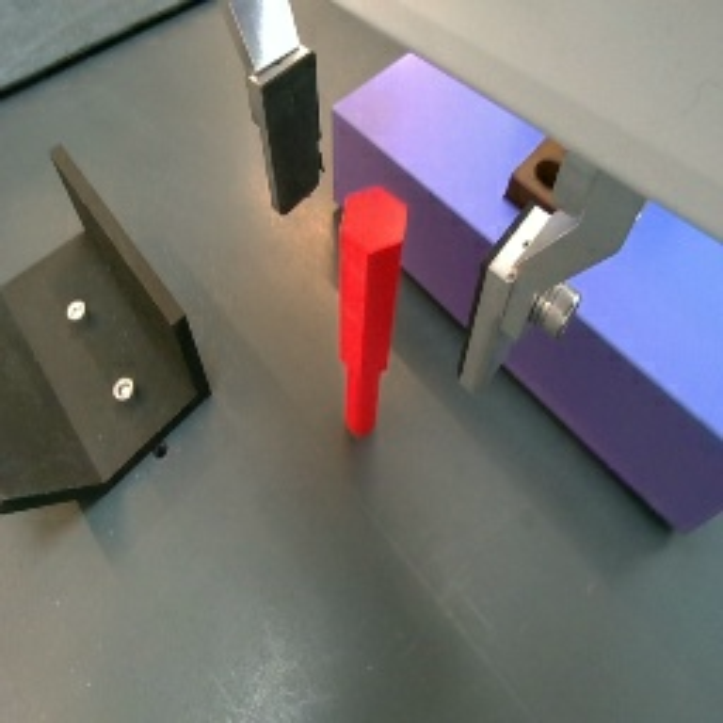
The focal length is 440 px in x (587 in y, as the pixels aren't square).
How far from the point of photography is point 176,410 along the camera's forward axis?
0.695 ft

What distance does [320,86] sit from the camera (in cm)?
34.3

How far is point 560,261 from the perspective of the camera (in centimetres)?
9.7

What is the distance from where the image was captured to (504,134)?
23.6 centimetres

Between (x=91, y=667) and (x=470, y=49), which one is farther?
(x=91, y=667)

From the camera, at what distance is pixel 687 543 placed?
0.198m

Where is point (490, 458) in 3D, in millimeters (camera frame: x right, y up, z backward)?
(66, -36, -213)

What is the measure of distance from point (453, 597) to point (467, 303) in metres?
0.110

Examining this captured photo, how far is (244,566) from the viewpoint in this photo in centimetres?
18.8

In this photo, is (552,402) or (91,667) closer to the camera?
(91,667)

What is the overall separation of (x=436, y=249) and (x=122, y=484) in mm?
175

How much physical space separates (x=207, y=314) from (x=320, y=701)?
0.513ft

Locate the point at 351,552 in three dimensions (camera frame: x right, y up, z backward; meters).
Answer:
(-0.001, -0.063, -0.192)

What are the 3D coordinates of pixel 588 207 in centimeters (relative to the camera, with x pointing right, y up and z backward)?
(4.7, 2.3, -8.7)

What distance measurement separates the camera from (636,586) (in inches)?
7.47

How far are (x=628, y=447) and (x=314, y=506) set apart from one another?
0.465 ft

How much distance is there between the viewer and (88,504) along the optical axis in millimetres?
197

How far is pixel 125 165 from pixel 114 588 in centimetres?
21.2

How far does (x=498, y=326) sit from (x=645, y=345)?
10.1 centimetres

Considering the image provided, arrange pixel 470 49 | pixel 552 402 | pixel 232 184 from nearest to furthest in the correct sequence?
pixel 470 49 → pixel 552 402 → pixel 232 184

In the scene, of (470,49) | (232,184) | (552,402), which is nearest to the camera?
(470,49)

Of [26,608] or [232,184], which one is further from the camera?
[232,184]

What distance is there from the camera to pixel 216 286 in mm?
254
